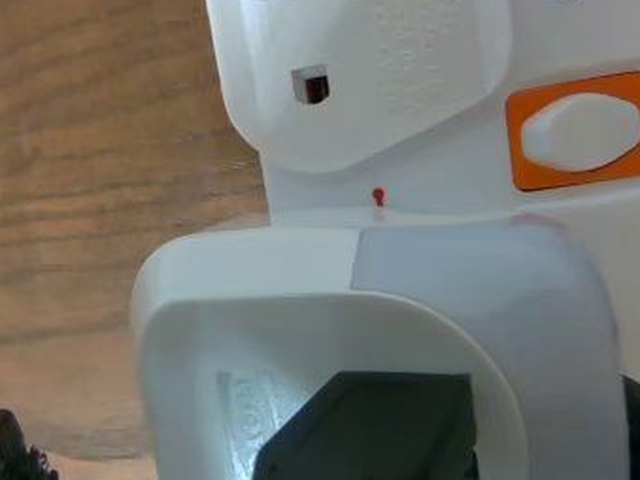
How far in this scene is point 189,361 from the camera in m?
0.084

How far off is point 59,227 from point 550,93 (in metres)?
0.126

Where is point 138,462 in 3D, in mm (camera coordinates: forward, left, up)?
(170, 51, -62)

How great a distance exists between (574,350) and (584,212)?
1.29 inches

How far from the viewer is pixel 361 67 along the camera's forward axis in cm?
9.6

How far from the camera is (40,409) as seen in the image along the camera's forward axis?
17.8cm

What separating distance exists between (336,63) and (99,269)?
0.095 metres

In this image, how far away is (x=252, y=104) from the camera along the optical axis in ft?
0.335

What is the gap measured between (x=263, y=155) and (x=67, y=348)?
0.100 meters

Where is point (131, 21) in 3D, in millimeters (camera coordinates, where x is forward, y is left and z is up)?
(141, 45, 52)

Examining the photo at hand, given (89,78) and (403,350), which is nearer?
(403,350)

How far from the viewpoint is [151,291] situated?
0.286 feet

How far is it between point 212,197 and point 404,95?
63 mm

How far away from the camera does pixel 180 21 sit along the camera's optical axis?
137 mm

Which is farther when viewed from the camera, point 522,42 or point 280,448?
point 522,42

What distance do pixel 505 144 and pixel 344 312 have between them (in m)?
0.040

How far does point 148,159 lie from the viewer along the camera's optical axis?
14.8 cm

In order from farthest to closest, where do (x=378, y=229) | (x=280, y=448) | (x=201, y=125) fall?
(x=201, y=125)
(x=378, y=229)
(x=280, y=448)

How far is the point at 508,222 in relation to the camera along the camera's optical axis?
0.265 feet

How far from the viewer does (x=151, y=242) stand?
15.3 cm

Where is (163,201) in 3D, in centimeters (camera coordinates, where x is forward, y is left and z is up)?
(14.9, 3.9, 1.0)

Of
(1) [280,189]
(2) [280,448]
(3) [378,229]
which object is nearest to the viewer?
(2) [280,448]

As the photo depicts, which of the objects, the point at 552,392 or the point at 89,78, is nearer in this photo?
the point at 552,392
